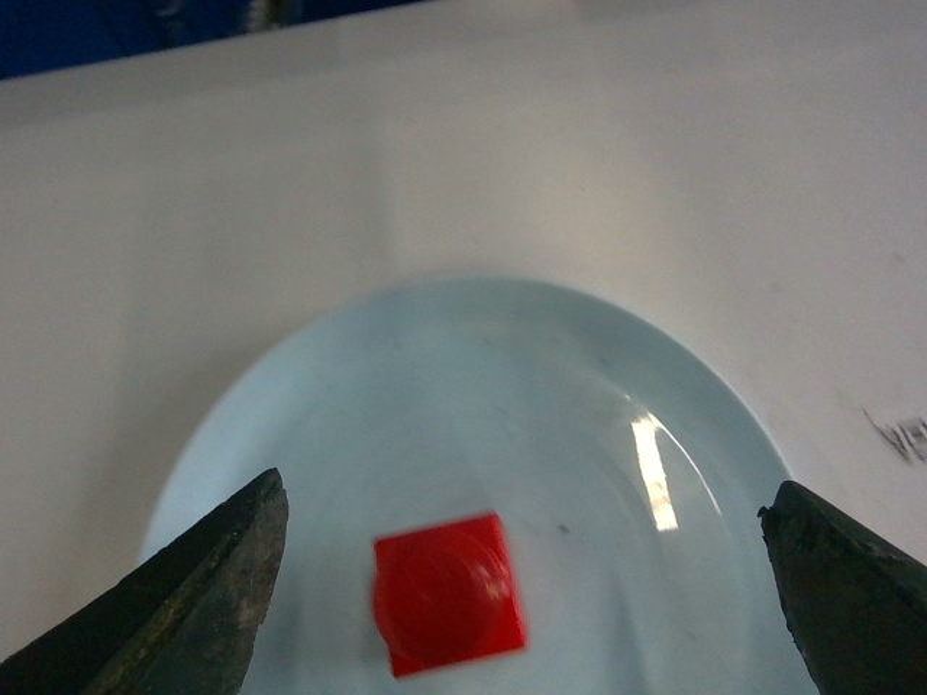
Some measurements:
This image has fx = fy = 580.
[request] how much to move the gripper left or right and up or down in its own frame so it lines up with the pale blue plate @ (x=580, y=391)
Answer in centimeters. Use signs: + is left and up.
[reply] -2.4, -3.2
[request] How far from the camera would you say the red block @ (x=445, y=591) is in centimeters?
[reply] 11.8
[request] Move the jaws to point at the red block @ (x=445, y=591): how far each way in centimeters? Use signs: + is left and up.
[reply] +1.5, -2.9
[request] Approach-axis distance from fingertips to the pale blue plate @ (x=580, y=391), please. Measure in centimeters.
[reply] 8.0
